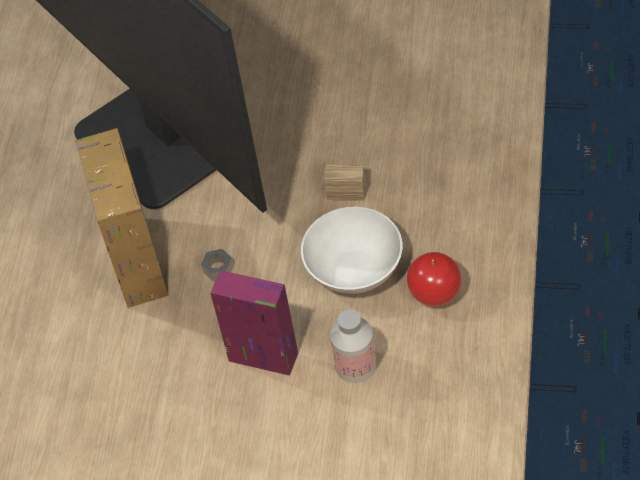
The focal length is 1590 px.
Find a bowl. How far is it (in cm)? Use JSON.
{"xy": [351, 249], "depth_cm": 224.0}
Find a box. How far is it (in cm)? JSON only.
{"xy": [255, 322], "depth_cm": 204.5}
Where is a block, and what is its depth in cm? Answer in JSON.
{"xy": [345, 182], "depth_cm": 226.4}
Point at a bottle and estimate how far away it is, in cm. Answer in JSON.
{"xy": [353, 347], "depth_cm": 205.1}
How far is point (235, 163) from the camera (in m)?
2.134
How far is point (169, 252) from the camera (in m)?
2.274
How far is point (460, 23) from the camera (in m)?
2.482
